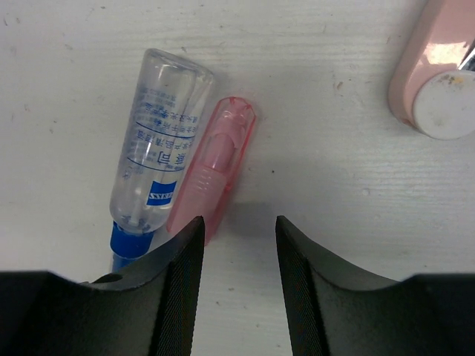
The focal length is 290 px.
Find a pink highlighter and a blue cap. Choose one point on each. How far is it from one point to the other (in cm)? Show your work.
Pink highlighter: pixel (203, 194), depth ≈ 15.0 cm
Blue cap: pixel (128, 245), depth ≈ 15.7 cm
Offset across the image ≈ 5.0 cm
Depth offset = 15.7 − 15.0 = 0.7 cm
Distance = √(offset across the image² + depth offset²) = √(5.0² + 0.7²) = 5.0 cm
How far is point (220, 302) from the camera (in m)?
0.189
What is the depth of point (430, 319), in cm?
3.2
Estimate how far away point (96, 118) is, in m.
0.162
